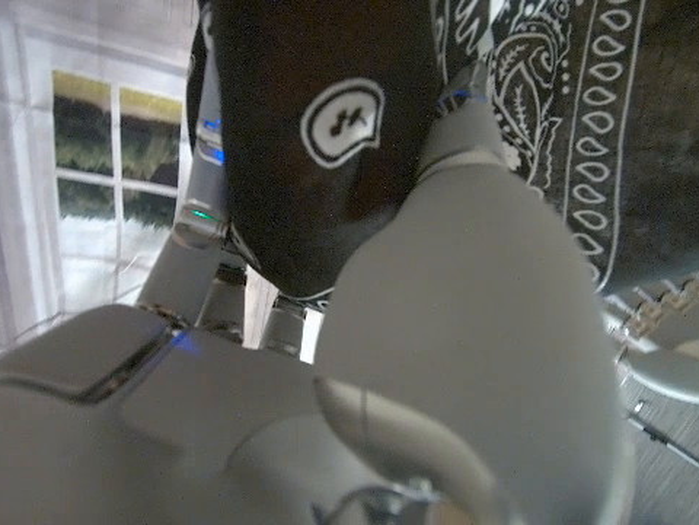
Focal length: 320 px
1. Need depth of pixel x=163, y=72 from the camera. I need it in m.
0.443 metres or so.
2. So how far away from us is pixel x=111, y=85 in this picture (m)?
0.428 metres.
3. Please report the distance between the lens and pixel x=77, y=45. I need it in m.
Maybe 0.406 metres.
4. Say the depth of pixel x=21, y=323. I need it in m.
Close to 0.495 metres.
5. Find the distance between pixel x=64, y=253 and pixel x=163, y=72. I need it in m.
They're about 0.309 metres apart.
6. Tell me how far into the scene pixel x=64, y=253 sits, measured from the camera. I need it in m.
Somewhere near 0.481 metres.
7. What's the z-distance of pixel x=654, y=304 from the camera (m)?
It's 0.388 metres away.
